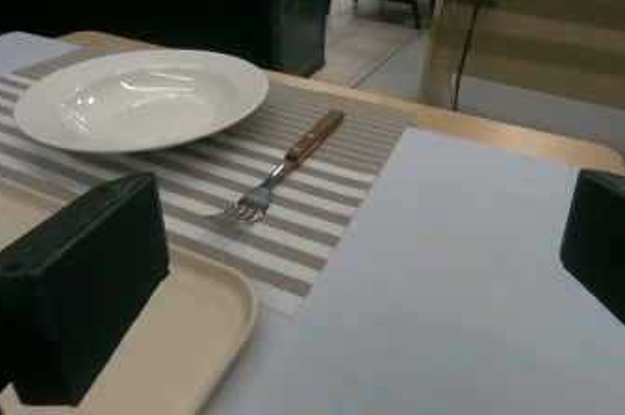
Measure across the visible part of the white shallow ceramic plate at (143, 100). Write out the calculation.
Physical span ≈ 20.4 cm
Edge pixels: (19, 100), (262, 100)
Span in the image = 262 - 19 = 243 px
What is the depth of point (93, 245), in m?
0.064
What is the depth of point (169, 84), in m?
0.430
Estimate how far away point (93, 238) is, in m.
0.064
